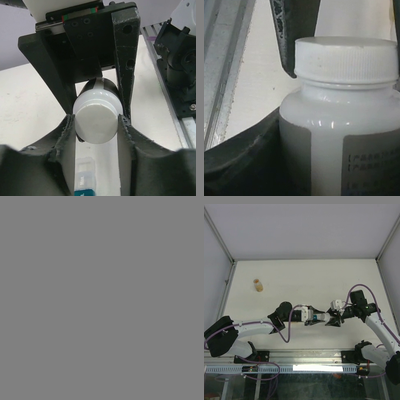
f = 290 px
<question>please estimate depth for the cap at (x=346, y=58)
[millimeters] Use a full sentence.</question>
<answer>The picture puts the cap at (x=346, y=58) at a depth of 88 mm.</answer>
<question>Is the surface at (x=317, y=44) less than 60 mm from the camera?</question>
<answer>no</answer>
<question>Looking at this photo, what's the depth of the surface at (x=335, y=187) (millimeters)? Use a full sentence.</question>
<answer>The surface at (x=335, y=187) appears at a camera distance of 94 mm.</answer>
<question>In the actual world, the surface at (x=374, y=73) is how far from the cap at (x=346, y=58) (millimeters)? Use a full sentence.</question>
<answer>A string stretched from the surface at (x=374, y=73) to the cap at (x=346, y=58) would measure 11 mm.</answer>
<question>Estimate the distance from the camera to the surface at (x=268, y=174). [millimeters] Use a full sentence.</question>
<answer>The surface at (x=268, y=174) appears at a camera distance of 100 mm.</answer>
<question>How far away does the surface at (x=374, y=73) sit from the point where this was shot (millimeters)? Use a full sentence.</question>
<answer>The surface at (x=374, y=73) has a depth from the camera of 90 mm.</answer>
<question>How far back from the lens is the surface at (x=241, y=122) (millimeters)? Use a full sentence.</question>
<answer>In this image, the depth of the surface at (x=241, y=122) is roughly 310 mm.</answer>
